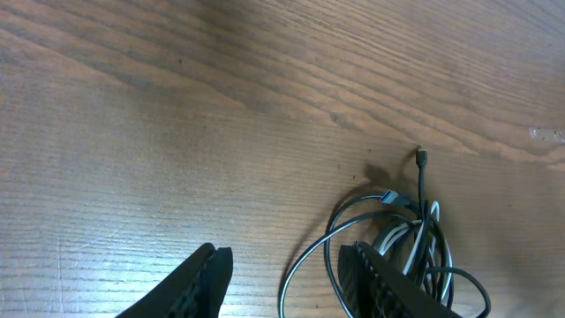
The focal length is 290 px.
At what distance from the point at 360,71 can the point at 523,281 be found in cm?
35.5

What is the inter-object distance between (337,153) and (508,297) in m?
0.311

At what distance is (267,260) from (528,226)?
0.365 m

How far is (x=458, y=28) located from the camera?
33.3 centimetres

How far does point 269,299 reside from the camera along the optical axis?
0.242 meters

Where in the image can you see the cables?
(422,220)

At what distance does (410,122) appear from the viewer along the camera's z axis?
0.303 m

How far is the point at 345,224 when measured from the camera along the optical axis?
262 millimetres

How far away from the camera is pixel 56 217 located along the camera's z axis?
187mm

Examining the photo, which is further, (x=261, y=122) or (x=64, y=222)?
(x=261, y=122)

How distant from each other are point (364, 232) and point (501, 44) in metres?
0.307

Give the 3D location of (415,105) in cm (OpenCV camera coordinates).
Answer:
(13.9, -5.7, 30.5)

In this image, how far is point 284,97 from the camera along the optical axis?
9.81 inches

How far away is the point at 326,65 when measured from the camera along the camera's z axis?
265mm

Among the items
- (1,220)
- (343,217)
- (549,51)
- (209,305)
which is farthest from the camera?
(549,51)

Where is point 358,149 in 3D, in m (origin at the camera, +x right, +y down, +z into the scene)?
(0.071, -0.009, 0.277)

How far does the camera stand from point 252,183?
0.779 ft

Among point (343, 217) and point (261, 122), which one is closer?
point (261, 122)
